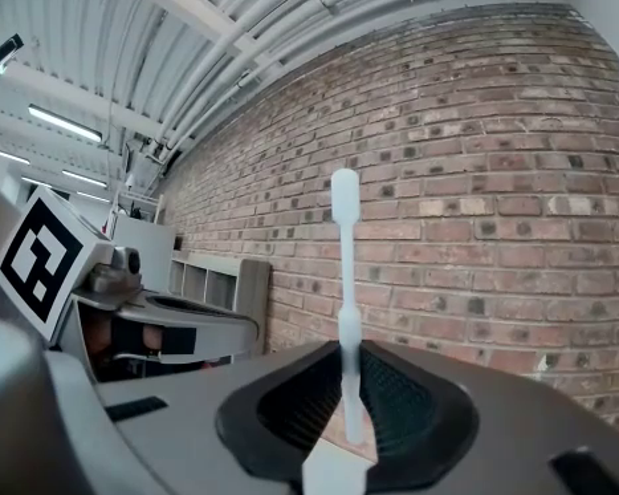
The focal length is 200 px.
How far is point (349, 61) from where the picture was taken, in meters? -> 0.733 meters
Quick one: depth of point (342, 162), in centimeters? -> 63.8 centimeters
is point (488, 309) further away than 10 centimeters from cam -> Yes
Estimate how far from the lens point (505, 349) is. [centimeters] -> 27.2 centimeters
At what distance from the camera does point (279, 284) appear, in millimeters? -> 736 millimeters
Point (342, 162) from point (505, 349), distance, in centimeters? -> 69.5 centimeters
